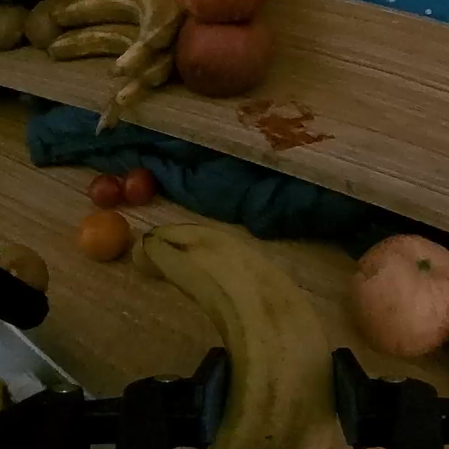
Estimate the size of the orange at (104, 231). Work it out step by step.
True size ≈ 3.2 cm
Endpoints: (104, 210), (104, 261)
Size in the image = 261 − 210 = 51 px
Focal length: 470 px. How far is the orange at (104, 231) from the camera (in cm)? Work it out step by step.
Depth = focal length × true size ÷ size in the image = 470 × 3.2 ÷ 51 = 29.5 cm
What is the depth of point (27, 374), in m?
0.220
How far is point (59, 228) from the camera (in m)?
0.305
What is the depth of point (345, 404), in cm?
11.4
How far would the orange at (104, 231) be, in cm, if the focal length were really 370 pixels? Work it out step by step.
Depth = focal length × true size ÷ size in the image = 370 × 3.2 ÷ 51 = 23.2 cm
